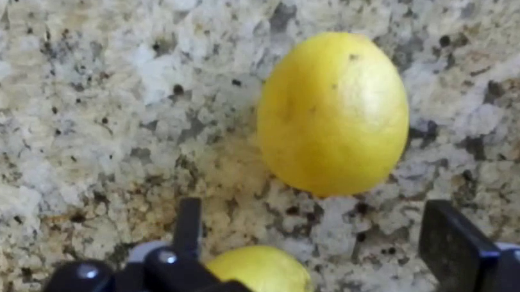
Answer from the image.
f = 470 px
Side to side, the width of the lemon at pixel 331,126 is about 5.5 centimeters.
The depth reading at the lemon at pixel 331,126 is 16.2 centimeters.
